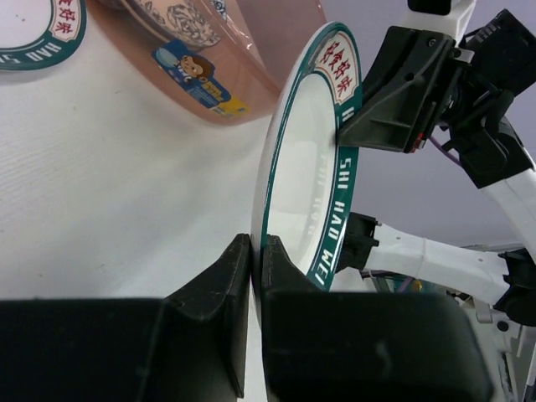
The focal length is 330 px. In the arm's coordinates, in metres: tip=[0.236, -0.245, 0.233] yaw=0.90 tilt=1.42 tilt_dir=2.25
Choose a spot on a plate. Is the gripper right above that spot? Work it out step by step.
Plate: at (310, 193)
Spot straight below the gripper: (39, 291)
Gap right in the picture ≈ 0.091 m
Gap up in the picture ≈ 0.067 m
Picture right, in the arm's axes = (cos(yaw), sin(yaw)) = (cos(0.90), sin(0.90)) = (0.622, 0.783)
Picture up, in the arm's axes = (-sin(yaw), cos(yaw)) = (-0.783, 0.622)
Move = gap right · picture right + gap up · picture up = 0.091 · (0.622, 0.783) + 0.067 · (-0.783, 0.622) = (0.004, 0.113) m
New position = tip + move = (0.236, -0.245) + (0.004, 0.113) = (0.240, -0.132) m
Distance to move = √(0.004² + 0.113²) = 0.113 m
Lined up (within 0.02 m)? 0.113 ≥ 0.02, so no
